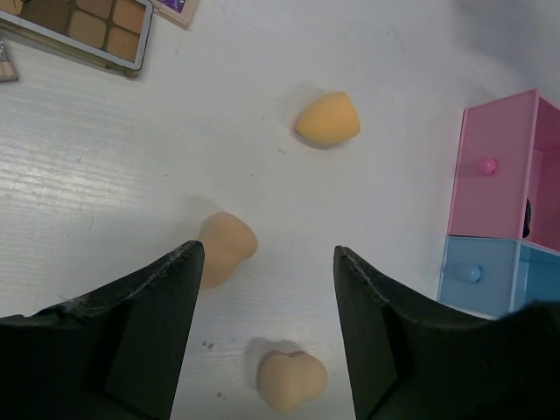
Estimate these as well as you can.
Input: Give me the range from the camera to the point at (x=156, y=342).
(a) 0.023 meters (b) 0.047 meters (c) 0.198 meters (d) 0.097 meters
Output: d
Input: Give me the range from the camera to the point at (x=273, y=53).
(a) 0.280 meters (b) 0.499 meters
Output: a
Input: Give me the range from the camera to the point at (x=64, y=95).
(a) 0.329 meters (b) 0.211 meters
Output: b
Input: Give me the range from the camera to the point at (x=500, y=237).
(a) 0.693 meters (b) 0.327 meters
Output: b
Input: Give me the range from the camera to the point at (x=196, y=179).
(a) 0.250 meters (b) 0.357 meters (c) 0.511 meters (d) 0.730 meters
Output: a
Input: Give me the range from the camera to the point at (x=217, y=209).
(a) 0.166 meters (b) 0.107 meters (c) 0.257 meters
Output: c
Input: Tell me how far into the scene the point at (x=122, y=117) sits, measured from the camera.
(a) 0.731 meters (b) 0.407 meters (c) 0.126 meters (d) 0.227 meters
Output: d
